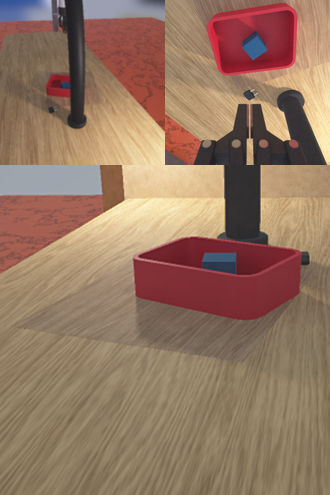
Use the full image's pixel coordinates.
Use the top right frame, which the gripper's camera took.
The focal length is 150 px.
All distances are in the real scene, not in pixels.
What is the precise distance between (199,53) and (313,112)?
1.460 feet

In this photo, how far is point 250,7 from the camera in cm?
36.0

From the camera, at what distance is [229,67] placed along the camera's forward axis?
425mm

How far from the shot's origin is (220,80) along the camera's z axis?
18.81 inches

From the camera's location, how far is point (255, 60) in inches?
17.13

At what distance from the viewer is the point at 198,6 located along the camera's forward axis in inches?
14.10

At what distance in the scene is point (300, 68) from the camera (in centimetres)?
45.4

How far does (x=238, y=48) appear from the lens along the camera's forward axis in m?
0.414

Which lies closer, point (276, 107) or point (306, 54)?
point (306, 54)

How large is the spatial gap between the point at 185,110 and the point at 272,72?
1.122 ft

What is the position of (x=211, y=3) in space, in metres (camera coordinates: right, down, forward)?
(-0.085, -0.187, 0.354)

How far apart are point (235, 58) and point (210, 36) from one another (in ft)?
0.348

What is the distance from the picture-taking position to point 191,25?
0.384 meters

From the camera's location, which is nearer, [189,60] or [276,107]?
[189,60]

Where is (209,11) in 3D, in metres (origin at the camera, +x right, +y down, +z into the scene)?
(-0.092, -0.171, 0.365)

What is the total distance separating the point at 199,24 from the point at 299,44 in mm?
268

